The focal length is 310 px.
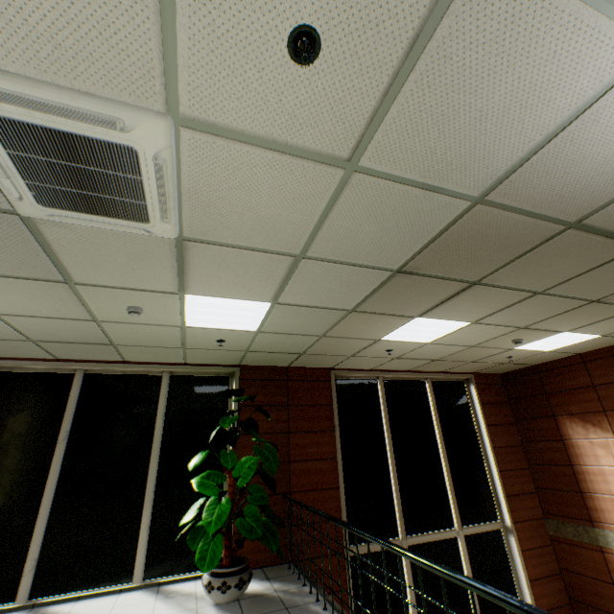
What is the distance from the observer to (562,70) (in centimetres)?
143

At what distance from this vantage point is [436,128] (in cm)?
166

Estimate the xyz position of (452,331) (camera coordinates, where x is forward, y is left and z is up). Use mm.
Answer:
(4852, -2297, -387)

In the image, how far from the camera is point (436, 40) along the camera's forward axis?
130 centimetres

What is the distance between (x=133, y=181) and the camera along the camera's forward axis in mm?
1822

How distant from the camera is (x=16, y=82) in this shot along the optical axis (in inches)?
52.8

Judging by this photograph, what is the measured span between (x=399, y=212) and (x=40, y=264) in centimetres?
302

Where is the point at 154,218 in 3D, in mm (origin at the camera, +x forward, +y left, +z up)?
(2113, 1047, 611)

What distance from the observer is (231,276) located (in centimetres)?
299

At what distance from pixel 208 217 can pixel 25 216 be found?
47.3 inches

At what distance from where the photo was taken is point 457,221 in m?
2.39

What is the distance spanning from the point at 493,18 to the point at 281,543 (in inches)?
259

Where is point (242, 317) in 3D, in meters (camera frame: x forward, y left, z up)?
(3.92, 0.83, -0.13)

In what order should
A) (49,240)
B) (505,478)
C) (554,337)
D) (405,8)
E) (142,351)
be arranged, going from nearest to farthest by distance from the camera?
(405,8) → (49,240) → (142,351) → (554,337) → (505,478)

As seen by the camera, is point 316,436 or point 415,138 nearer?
point 415,138

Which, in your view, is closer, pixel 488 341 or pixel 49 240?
pixel 49 240

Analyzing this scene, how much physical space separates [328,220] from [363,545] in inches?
244

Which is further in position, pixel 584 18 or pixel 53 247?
pixel 53 247

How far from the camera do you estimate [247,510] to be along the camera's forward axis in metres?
4.01

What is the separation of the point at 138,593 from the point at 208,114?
234 inches

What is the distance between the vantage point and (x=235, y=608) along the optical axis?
12.2ft

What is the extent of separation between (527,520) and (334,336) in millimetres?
6548

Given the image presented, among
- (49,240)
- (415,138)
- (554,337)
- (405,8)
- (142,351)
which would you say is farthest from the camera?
(554,337)
